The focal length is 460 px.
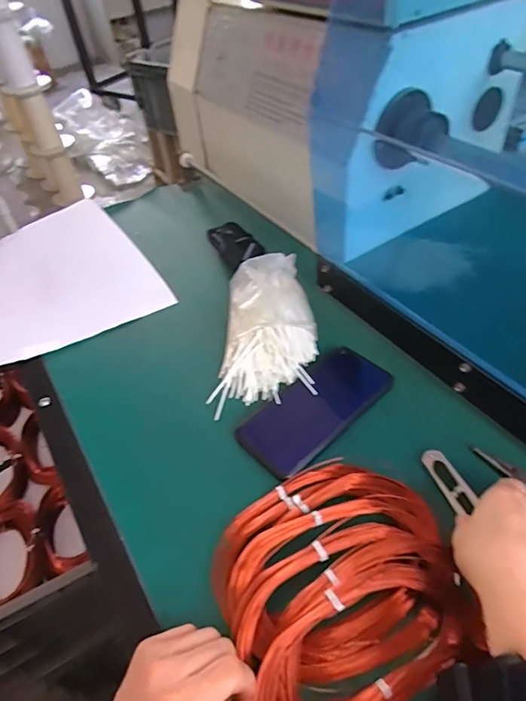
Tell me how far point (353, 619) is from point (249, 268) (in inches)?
16.03

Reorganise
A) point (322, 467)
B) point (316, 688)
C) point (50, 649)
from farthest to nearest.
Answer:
point (50, 649), point (322, 467), point (316, 688)

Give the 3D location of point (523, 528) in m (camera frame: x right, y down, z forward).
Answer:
(0.170, 0.116, 0.300)

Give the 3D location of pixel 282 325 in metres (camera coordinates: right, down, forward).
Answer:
(0.022, -0.029, 0.528)

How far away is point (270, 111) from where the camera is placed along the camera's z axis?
65.9cm

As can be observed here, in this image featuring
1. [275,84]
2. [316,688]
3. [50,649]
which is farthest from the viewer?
[50,649]

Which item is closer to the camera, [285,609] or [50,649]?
[285,609]

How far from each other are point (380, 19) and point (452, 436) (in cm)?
42.3

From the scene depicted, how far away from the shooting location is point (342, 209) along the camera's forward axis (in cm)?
60.3

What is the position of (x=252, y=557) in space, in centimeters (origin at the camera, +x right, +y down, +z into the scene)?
(-0.8, 15.9, 35.4)

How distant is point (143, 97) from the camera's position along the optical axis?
6.964ft

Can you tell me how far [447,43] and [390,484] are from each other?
504 millimetres

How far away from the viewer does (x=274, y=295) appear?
21.57 inches

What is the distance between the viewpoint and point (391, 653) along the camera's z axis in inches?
12.60

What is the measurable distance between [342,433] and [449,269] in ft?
0.896

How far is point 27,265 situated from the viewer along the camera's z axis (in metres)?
0.746

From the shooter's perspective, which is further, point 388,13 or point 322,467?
point 388,13

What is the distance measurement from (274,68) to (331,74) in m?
0.235

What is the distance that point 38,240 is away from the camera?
767 mm

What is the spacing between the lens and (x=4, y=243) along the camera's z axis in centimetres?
77.9

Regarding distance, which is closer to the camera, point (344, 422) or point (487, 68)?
point (344, 422)

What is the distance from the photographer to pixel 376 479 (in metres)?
0.395

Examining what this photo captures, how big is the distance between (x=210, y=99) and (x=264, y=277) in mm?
453
